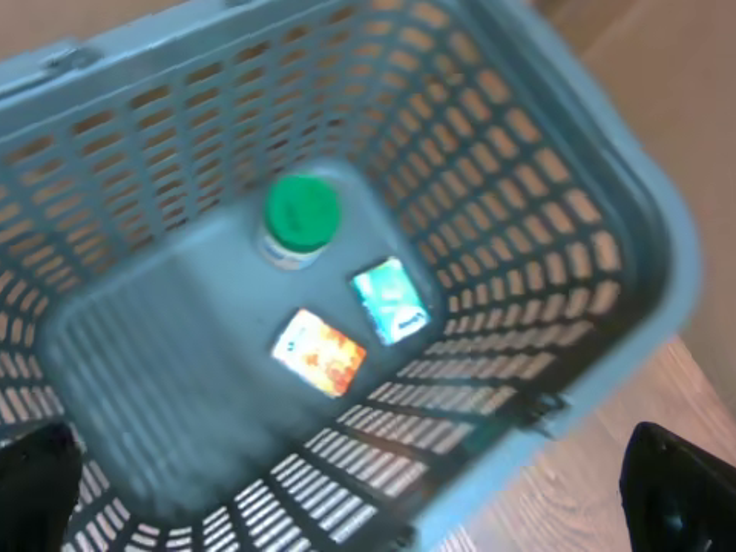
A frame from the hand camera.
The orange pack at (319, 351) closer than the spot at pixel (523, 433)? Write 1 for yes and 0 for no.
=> 0
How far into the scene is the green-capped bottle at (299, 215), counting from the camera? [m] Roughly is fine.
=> That's 0.42 meters.
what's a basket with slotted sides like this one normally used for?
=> it's normally used for holding or carrying things, like laundry or household items.
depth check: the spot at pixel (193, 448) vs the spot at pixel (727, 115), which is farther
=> The spot at pixel (727, 115) lies farther out.
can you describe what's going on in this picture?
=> a blue-grey plastic basket with slotted sides sits on a brown, wood-look surface. inside are a small container with a green lid and two small rectangular items, one teal and one white and orange. dark gripper tips poke in at the lower left and lower right edges.
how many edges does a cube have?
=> a cube has 12 edges.
